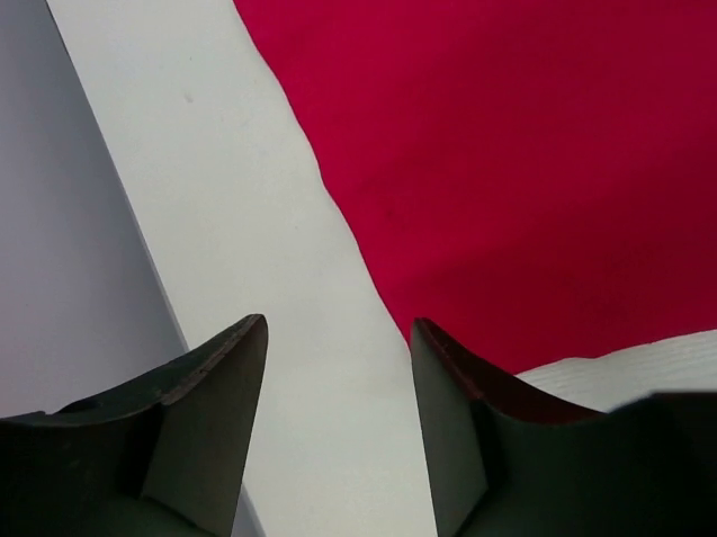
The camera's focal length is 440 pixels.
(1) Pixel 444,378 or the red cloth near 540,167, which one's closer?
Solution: pixel 444,378
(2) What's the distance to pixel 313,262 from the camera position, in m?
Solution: 0.276 m
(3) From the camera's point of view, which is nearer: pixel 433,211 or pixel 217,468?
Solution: pixel 217,468
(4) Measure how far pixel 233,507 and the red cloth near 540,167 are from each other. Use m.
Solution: 0.184 m
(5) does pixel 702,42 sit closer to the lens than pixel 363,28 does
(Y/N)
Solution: Y
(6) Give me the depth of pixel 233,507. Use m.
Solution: 0.113 m
